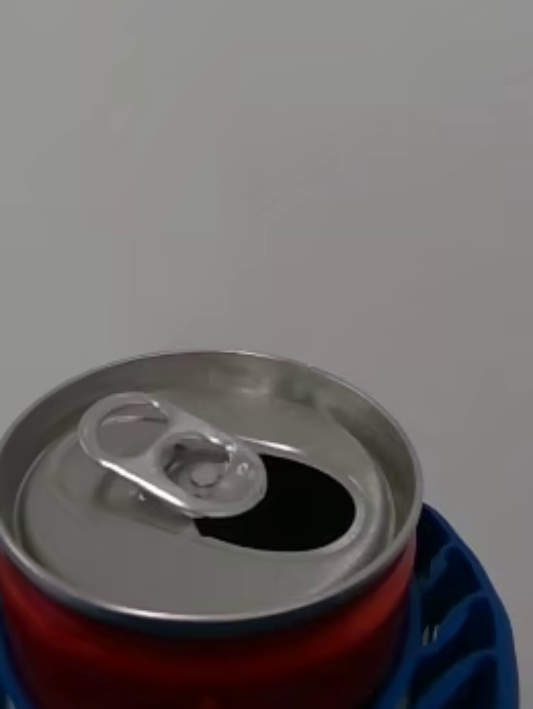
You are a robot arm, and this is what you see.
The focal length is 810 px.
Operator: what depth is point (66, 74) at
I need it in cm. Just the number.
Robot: 24.1
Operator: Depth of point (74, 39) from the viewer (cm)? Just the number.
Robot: 23.6
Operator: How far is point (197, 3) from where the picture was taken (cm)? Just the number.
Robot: 21.8
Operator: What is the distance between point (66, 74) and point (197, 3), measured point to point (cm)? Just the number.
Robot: 5.1
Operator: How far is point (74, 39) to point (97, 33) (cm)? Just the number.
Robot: 0.9
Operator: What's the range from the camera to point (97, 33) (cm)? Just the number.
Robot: 23.2
